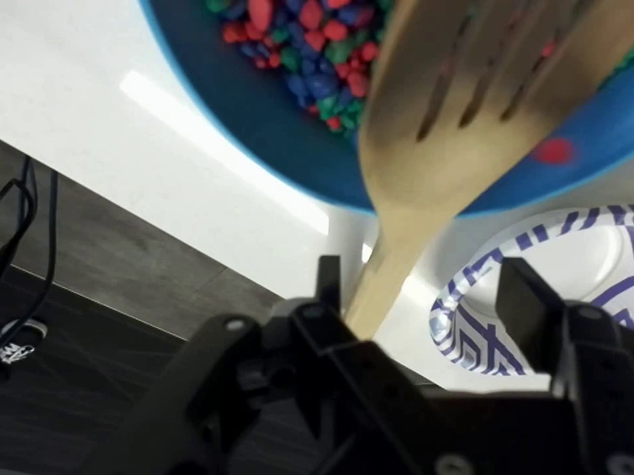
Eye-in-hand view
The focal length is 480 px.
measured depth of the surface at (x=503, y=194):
17.2 centimeters
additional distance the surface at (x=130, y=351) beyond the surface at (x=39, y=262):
37.1 centimeters
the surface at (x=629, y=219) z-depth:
22.6 centimeters
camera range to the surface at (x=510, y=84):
12.6 centimeters
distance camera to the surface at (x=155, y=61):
19.1 centimeters
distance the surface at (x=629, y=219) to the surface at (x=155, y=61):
22.2 centimeters
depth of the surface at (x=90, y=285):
157.6 centimeters
